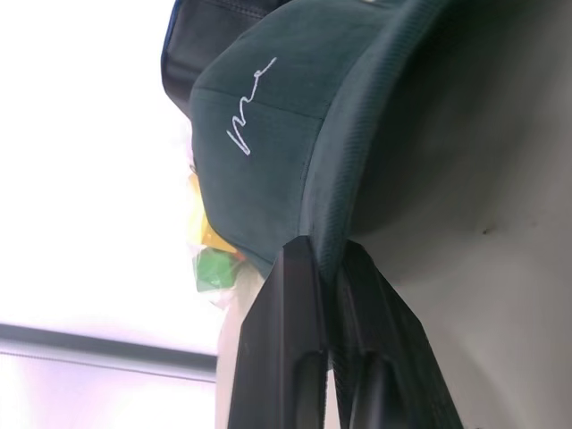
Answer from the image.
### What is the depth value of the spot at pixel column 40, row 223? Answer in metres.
about 0.809 metres

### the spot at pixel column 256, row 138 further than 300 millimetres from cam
no

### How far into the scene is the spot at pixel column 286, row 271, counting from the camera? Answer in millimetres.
about 72 millimetres

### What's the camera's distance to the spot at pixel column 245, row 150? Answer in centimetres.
about 15.6 centimetres

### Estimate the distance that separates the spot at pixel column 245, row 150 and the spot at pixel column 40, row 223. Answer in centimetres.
about 85.7 centimetres

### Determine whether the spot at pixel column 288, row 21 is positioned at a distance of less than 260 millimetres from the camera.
yes

